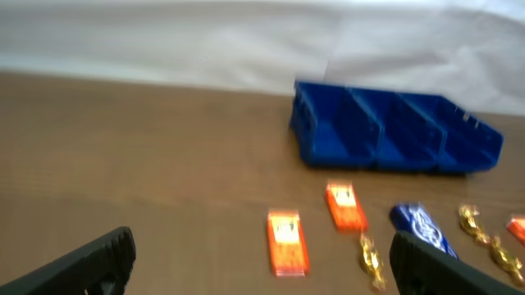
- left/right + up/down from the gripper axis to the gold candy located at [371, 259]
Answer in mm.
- The sideways and vertical offset from the gripper's axis to the gold candy located at [371, 259] is 113 millimeters to the right and 157 millimeters down.
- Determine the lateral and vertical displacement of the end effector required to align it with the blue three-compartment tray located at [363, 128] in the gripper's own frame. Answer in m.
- The sideways and vertical offset from the gripper's axis to the blue three-compartment tray located at [363, 128] is 0.143 meters to the right and 0.080 meters down.
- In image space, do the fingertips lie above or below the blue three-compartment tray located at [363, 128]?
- In the photo, the fingertips are below the blue three-compartment tray located at [363, 128].
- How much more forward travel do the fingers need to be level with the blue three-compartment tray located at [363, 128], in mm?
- The blue three-compartment tray located at [363, 128] lies ahead of the gripper tips, along the gripper axis, by 316 millimeters.
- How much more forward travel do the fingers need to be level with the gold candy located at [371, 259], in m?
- The approach-axis offset between the TCP and the gold candy located at [371, 259] is 0.136 meters.
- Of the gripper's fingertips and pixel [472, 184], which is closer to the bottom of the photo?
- The gripper's fingertips are nearer the bottom of the photo than pixel [472, 184].
